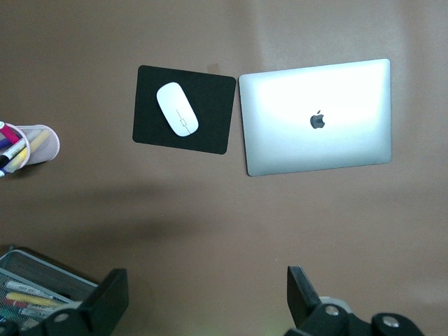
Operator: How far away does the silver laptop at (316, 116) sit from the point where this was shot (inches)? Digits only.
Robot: 21.9
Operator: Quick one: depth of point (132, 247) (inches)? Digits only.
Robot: 24.7
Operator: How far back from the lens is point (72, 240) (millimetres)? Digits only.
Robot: 630
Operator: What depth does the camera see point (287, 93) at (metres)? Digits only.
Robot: 0.553
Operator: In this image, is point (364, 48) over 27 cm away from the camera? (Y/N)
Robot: Y
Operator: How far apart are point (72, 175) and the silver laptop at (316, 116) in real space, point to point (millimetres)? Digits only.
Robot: 548
